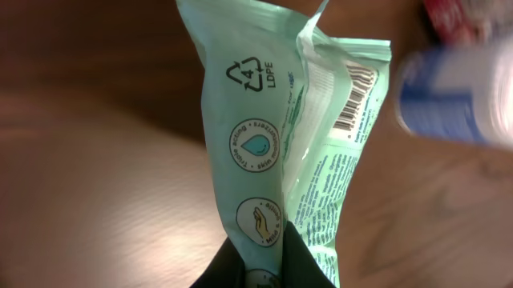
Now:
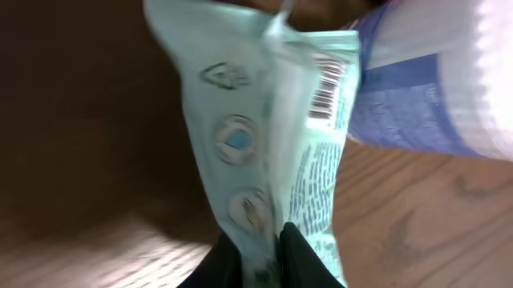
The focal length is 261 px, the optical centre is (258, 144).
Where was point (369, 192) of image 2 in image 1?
[420, 167]
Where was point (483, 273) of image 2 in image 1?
[494, 229]
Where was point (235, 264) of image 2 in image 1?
on the gripper
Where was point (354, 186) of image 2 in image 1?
[411, 163]
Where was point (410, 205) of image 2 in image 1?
[446, 177]
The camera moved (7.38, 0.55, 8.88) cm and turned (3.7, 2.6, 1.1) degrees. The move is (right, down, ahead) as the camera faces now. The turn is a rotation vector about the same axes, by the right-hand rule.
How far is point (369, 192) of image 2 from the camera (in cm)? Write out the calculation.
Same point in image 1: (420, 167)
Lens distortion: small
Without the rotation = (420, 167) rotated by (-3.7, -2.6, -1.1) degrees = (406, 180)
Parallax in x = 406 - 369 = 37 px
Pixels from centre = 406 - 258 = 148 px
Depth = (focal length · move right - pixels from centre · move ahead) / parallax = (261 · 7.38 - 148 · 8.88) / 37 = (1926.18 - 1314.24) / 37 = 611.94 / 37 = 16.5 cm
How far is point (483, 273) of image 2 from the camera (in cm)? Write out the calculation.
Same point in image 1: (494, 229)
Lens distortion: small
Without the rotation = (494, 229) rotated by (-3.7, -2.6, -1.1) degrees = (480, 240)
Parallax in y = 240 - 273 = -33 px
Pixels from centre = 240 - 144 = 96 px
Depth = (focal length · move down - pixels from centre · move ahead) / parallax = (261 · 0.55 - 96 · 8.88) / (-33) = (143.55 - 852.48) / (-33) = -708.93 / (-33) = 21.5 cm
